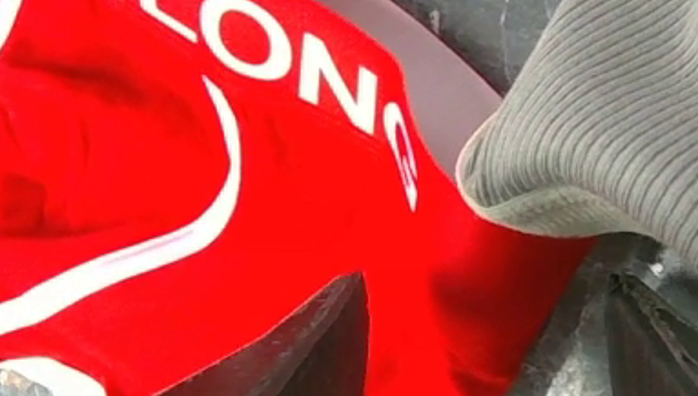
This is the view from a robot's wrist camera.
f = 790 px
- Quick sanity check: the spot at pixel <574, 190> more than 250 mm out from the camera? (yes/no)
- no
- How do the spot at pixel <349, 55> and the spot at pixel <522, 239> compare, which is closer to the camera?
- That would be the spot at pixel <522, 239>.
- Need to know the nearer one: the spot at pixel <179, 311> or the spot at pixel <551, 265>.
- The spot at pixel <551, 265> is closer to the camera.
- How far away from the viewer does the spot at pixel <241, 68> sit (mm)?
- Its depth is about 185 mm.
- Could you estimate how far the spot at pixel <283, 187> is from the camera (mm)?
- Maybe 210 mm.
- How far is it from the spot at pixel <551, 265> over to the spot at pixel <574, 190> (mm)?
- That's roughly 49 mm.
